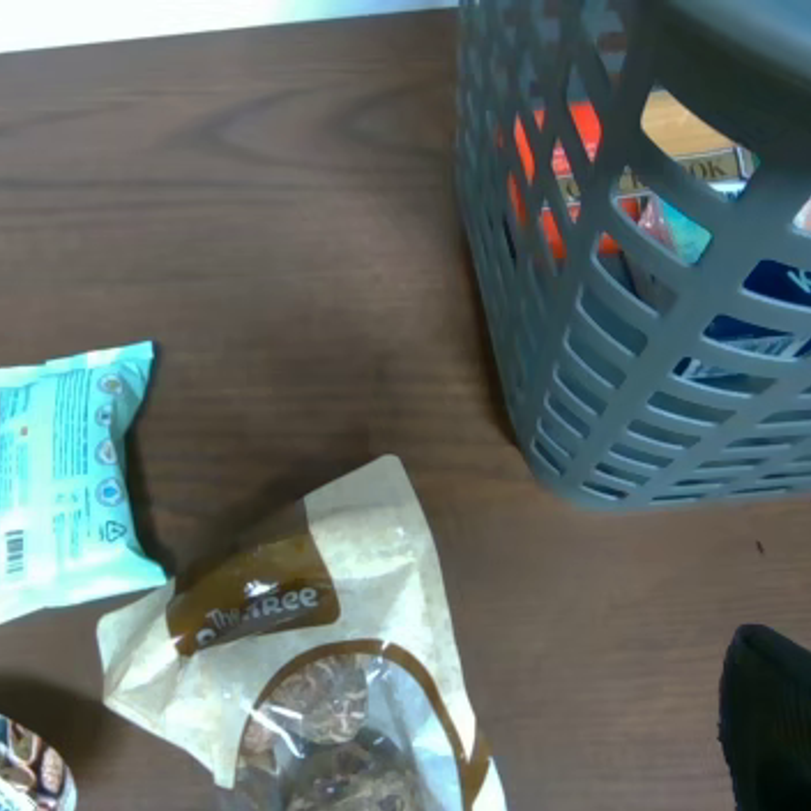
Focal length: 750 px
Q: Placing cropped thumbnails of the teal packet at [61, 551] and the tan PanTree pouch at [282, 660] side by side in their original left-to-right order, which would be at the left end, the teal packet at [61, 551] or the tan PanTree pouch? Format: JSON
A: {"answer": "the teal packet"}
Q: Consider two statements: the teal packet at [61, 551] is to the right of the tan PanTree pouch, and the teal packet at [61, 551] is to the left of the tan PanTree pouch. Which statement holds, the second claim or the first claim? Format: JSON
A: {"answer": "the second claim"}
